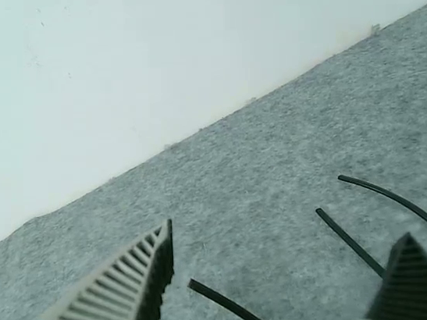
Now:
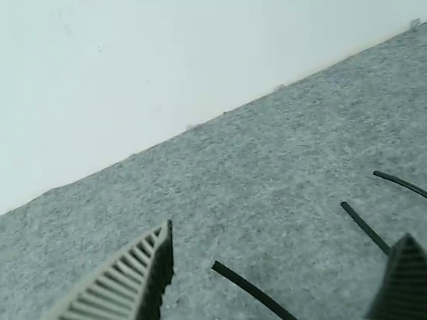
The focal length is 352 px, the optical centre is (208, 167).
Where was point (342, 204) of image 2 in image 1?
[317, 210]
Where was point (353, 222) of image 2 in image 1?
[327, 227]
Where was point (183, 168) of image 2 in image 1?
[162, 187]
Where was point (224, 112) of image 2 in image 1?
[200, 129]
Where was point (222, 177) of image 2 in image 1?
[200, 194]
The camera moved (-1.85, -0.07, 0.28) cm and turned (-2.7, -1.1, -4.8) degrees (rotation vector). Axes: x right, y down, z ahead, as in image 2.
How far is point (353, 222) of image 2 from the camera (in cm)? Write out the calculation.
In image 1: (327, 227)
Lens distortion: small
Corrected for the turn = (327, 227) rotated by (2.7, 1.1, 4.8) degrees = (329, 220)
Parallax in x = 329 - 353 = -24 px
Pixels from centre = 329 - 208 = 121 px
Depth = (focal length × move right - pixels from centre × move ahead) / parallax = (352 × (-1.85) - 121 × 0.28) / (-24) = (-651.2 - 33.88) / (-24) = -685.08 / (-24) = 28.5 cm
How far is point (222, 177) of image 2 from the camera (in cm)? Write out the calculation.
In image 1: (200, 194)
Lens distortion: small
Corrected for the turn = (200, 194) rotated by (2.7, 1.1, 4.8) degrees = (205, 177)
Parallax in x = 205 - 222 = -17 px
Pixels from centre = 205 - 208 = -3 px
Depth = (focal length × move right - pixels from centre × move ahead) / parallax = (352 × (-1.85) - (-3) × 0.28) / (-17) = (-651.2 - (-0.84)) / (-17) = -650.36 / (-17) = 38.3 cm
